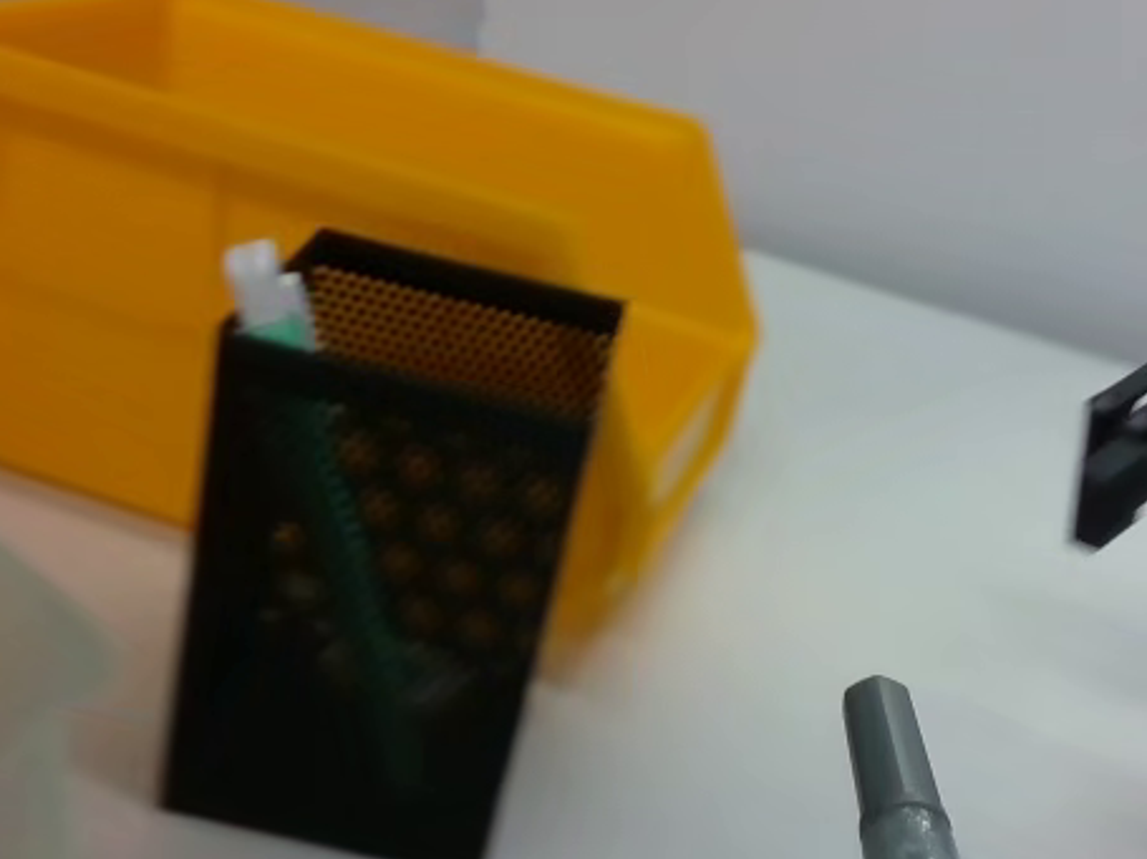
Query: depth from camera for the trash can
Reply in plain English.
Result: It's 387 millimetres away.
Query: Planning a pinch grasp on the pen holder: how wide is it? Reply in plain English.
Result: Looks like 69 millimetres.
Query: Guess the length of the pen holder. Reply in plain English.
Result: Roughly 130 millimetres at its longest.
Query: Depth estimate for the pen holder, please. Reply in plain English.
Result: 300 millimetres or so.
